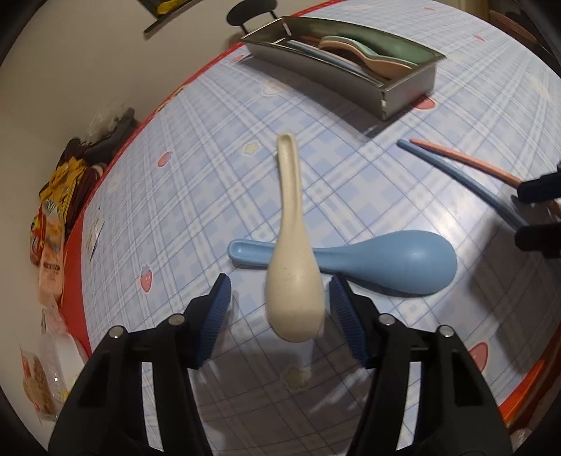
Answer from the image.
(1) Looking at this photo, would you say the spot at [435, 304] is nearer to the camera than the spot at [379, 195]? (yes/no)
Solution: yes
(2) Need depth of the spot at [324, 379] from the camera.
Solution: approximately 108 millimetres
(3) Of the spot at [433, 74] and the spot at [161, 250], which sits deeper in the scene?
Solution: the spot at [161, 250]
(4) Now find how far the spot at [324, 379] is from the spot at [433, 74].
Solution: approximately 256 millimetres
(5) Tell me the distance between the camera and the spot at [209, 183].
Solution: approximately 200 millimetres
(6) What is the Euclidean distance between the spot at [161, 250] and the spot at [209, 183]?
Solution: approximately 85 millimetres
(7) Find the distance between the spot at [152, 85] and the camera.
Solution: approximately 784 millimetres
